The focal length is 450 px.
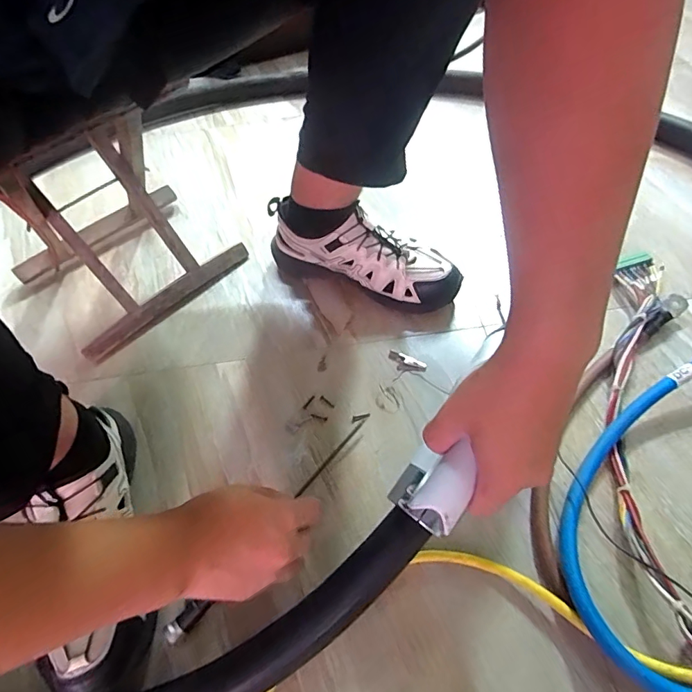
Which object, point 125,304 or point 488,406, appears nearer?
point 488,406

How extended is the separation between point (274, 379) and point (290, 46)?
0.878 meters

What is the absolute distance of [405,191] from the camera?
1105mm

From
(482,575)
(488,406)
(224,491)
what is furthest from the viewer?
(482,575)

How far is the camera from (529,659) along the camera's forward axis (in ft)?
1.253

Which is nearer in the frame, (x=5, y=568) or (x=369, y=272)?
(x=5, y=568)

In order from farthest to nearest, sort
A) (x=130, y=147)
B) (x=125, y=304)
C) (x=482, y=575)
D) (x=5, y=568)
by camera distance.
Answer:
(x=125, y=304) → (x=130, y=147) → (x=482, y=575) → (x=5, y=568)

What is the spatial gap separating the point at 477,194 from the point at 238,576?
0.927 metres

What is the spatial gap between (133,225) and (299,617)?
2.132 feet

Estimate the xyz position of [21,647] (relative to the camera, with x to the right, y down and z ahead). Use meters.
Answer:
(-0.154, 0.143, 0.213)

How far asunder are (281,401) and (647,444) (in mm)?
407

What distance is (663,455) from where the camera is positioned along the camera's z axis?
0.471m

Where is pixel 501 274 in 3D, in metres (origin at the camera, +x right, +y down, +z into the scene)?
(0.344, -0.157, 0.994)

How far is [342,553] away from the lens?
0.437 metres

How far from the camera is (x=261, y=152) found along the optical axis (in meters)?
0.955

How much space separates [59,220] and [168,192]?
0.821 feet

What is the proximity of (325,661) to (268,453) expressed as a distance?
0.669 feet

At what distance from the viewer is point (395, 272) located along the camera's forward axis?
577mm

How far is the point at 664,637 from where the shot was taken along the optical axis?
0.382 metres

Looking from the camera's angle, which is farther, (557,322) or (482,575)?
(482,575)

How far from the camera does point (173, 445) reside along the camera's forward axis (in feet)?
1.713

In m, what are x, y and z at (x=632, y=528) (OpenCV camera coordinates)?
(0.265, 0.169, 0.416)

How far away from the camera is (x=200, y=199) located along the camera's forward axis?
2.662ft
